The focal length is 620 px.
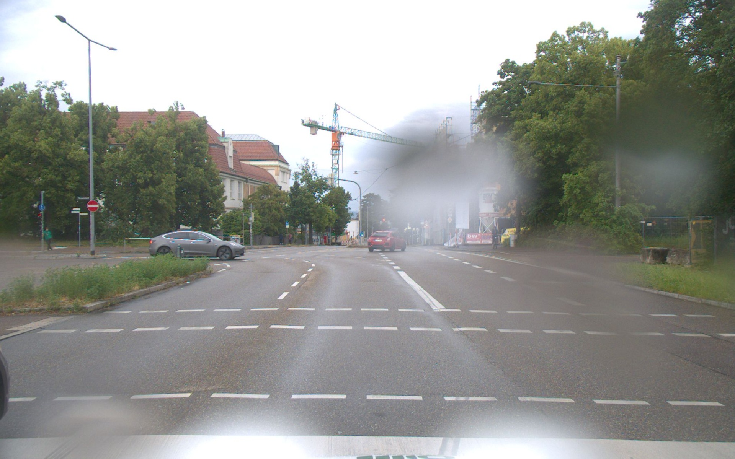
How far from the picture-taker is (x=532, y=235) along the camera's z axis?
48472mm

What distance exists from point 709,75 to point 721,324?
9.89 meters

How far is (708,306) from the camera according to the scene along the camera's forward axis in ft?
43.1

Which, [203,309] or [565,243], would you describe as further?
[565,243]

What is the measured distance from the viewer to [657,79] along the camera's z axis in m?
19.8

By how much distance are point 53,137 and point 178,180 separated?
12.3 m

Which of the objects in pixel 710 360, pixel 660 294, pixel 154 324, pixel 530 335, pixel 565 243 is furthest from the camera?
pixel 565 243

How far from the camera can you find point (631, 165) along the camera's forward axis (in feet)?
127

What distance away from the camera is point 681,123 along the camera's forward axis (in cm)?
2186

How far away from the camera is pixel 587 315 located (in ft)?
37.2

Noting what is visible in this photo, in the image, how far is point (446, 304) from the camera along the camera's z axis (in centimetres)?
1273

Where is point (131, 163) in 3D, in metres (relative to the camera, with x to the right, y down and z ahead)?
(-19.89, -4.87, 50.67)

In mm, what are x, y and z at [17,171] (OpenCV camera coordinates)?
(-28495, -4113, 49428)

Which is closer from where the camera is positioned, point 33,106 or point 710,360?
point 710,360

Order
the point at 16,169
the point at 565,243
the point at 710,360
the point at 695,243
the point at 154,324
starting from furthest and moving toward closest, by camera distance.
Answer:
the point at 16,169 → the point at 565,243 → the point at 695,243 → the point at 154,324 → the point at 710,360

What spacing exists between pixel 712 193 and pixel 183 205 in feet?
161

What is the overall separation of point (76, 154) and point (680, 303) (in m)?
49.3

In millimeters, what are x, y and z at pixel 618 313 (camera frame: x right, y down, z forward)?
(4697, 1593, 11835)

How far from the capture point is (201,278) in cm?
1977

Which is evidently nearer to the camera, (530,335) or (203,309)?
(530,335)

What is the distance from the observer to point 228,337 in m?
8.66

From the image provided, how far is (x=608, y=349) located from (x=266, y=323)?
5.16 m

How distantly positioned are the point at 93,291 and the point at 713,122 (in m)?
16.9
